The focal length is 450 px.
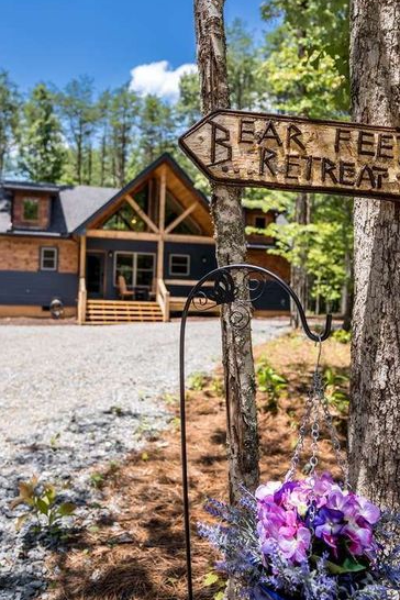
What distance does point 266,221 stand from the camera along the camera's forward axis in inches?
810

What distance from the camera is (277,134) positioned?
1.80 m

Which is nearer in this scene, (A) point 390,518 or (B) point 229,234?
(A) point 390,518

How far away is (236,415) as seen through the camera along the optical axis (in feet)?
7.40

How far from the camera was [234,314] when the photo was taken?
6.94ft

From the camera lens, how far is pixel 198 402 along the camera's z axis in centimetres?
622

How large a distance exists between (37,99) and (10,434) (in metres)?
30.5

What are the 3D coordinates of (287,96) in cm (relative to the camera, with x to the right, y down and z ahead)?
(397, -930, 2001)

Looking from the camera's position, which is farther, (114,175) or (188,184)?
(114,175)

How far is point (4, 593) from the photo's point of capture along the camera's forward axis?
2639 millimetres

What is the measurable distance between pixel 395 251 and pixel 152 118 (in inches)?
1422

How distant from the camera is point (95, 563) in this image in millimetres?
2956

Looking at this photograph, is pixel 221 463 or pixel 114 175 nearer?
pixel 221 463

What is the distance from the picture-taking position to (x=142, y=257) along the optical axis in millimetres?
19924

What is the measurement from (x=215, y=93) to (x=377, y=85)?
0.78 m

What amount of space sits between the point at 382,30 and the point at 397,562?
90.4 inches

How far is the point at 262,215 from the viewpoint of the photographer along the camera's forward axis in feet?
67.1

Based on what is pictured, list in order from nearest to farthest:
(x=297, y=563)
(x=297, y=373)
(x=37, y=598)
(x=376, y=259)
(x=297, y=563) → (x=376, y=259) → (x=37, y=598) → (x=297, y=373)

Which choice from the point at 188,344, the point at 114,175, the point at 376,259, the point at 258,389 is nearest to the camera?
the point at 376,259

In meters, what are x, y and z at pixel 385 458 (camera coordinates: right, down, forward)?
(0.89, 0.76, 2.21)

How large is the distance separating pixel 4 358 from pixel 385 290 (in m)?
8.75

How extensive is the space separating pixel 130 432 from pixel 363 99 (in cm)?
431

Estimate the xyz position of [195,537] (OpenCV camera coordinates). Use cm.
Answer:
(-4, 165, 323)
